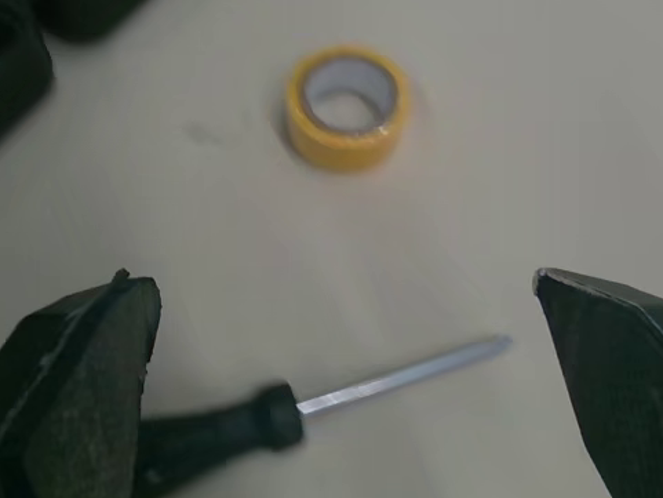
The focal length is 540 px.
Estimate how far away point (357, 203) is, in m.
0.189
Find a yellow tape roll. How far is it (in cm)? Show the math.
Position in the image: (346, 69)
Edges: (287, 108), (408, 108)
Apparent size = 408 - 287 = 121 px
Real size ≈ 4.4 cm
Depth = focal length × real size / apparent size = 540 × 4.4 / 121 = 19.6 cm
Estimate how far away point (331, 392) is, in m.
0.159
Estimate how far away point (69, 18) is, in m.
0.212
